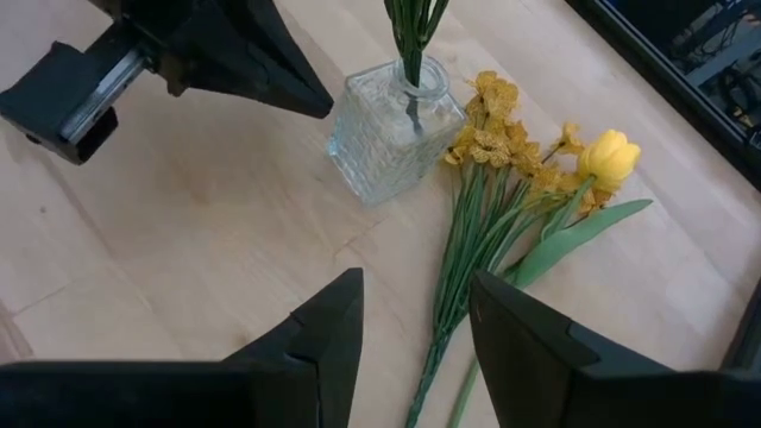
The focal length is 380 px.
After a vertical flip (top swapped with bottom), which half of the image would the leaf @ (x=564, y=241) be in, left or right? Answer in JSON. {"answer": "right"}
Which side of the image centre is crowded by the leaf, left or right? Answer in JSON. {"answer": "right"}
